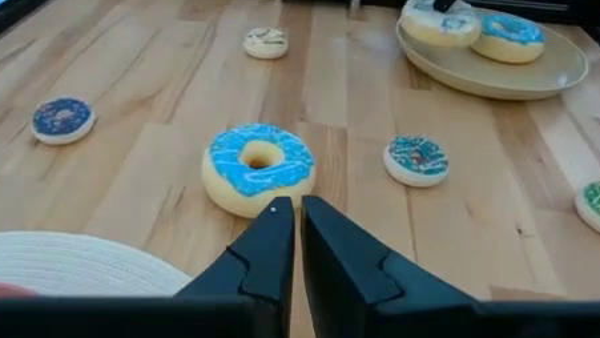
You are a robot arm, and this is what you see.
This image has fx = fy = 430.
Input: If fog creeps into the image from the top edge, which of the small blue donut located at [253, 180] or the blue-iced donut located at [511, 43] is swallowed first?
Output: the blue-iced donut
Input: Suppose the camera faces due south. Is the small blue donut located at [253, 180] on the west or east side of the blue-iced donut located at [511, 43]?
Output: east
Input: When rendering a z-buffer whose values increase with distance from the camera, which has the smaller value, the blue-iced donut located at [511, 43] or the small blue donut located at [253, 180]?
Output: the small blue donut
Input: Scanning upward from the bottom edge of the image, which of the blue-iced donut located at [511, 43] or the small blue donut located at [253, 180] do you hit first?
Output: the small blue donut
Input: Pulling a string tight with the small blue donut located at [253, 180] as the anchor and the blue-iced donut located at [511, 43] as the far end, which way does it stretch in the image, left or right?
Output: right
